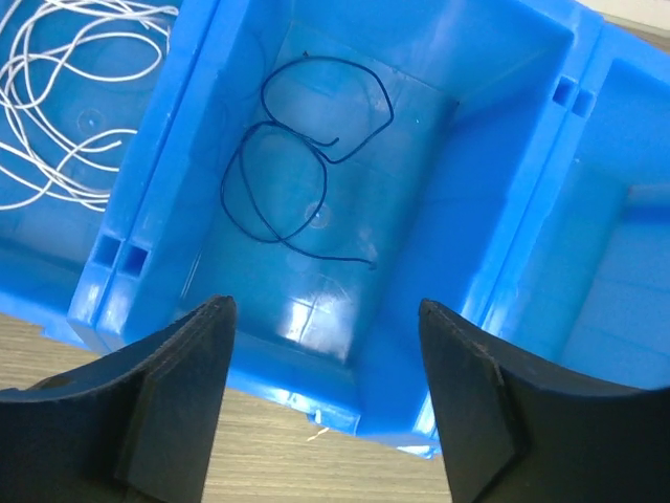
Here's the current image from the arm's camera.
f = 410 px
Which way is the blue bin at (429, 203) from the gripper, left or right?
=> right
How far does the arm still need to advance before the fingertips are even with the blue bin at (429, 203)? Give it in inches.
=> about 4.5 inches
